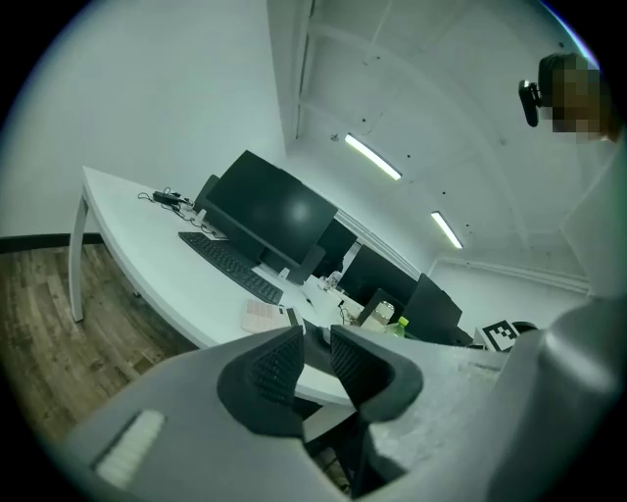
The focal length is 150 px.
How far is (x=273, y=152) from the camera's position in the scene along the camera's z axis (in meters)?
2.58

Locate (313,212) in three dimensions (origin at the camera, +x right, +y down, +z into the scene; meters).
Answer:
(-0.001, -0.169, 0.618)

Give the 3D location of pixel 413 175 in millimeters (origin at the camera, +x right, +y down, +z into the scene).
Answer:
(1905, -1473, 2331)

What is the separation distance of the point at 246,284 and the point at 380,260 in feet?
2.91

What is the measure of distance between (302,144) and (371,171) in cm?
179.7

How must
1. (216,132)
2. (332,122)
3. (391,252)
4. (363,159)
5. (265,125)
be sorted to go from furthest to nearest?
(391,252), (363,159), (332,122), (265,125), (216,132)

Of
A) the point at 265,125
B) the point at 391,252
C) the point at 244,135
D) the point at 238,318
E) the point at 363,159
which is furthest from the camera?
the point at 391,252

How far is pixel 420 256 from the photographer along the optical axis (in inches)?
131.14

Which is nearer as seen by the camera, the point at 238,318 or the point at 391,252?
the point at 238,318

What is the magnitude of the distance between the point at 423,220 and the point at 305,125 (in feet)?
11.69

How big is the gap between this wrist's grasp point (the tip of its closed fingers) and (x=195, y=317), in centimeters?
24.8

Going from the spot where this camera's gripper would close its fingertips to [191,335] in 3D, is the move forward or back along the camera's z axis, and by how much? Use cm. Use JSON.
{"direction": "forward", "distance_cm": 7.8}

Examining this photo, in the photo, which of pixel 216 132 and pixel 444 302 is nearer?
pixel 444 302

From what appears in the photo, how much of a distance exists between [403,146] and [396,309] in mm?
2694

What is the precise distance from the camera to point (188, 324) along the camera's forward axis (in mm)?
190

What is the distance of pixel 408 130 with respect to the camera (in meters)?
1.73

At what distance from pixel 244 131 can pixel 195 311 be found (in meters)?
2.29

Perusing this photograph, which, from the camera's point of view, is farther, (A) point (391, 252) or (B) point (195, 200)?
(A) point (391, 252)

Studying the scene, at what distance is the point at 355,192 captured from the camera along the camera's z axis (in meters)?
3.22

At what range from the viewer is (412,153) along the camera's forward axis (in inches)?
78.77

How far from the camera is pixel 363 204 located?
3.23 m

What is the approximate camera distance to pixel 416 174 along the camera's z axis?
227.2 centimetres

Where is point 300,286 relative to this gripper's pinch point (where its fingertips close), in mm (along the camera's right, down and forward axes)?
(-83, 136, 675)

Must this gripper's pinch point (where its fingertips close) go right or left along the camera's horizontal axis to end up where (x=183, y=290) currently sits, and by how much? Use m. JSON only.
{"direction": "left", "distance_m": 0.272}

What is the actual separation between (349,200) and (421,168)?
5.313 feet

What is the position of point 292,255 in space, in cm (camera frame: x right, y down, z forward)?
(-8.9, 1.4, 59.9)

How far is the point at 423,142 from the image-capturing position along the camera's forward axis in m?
1.72
